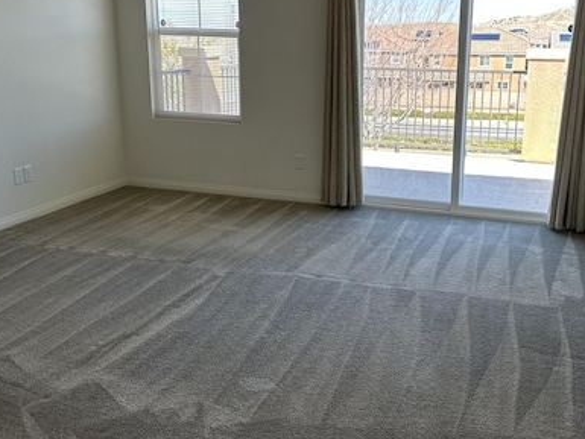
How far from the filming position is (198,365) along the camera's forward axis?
3036 mm

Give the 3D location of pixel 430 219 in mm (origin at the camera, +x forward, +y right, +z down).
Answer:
(5144, 1117, -2)

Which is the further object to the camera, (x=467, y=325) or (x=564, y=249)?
(x=564, y=249)

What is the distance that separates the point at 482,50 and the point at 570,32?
26.0 inches

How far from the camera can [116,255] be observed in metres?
4.45

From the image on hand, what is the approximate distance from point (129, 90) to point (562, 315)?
171 inches

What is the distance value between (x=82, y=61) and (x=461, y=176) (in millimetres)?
3364

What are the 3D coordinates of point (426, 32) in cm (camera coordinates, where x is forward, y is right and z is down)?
(500, 107, -149)

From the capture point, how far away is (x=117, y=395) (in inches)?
111

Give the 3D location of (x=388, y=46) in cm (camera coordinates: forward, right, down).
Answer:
(514, 78, -142)

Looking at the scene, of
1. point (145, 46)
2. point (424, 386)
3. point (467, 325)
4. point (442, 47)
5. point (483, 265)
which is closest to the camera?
point (424, 386)

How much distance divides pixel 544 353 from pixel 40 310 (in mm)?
2633

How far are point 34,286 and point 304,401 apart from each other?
2038 mm

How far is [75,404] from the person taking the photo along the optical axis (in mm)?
2763

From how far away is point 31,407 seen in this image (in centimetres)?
276

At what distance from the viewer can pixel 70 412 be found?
2.71 metres

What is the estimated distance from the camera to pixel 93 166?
19.5ft

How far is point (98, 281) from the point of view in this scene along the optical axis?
4027 millimetres

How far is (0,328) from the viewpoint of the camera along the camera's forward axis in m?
3.44

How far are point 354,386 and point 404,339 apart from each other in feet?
1.67

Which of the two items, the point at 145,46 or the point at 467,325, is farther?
the point at 145,46

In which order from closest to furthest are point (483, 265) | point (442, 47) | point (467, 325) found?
point (467, 325)
point (483, 265)
point (442, 47)
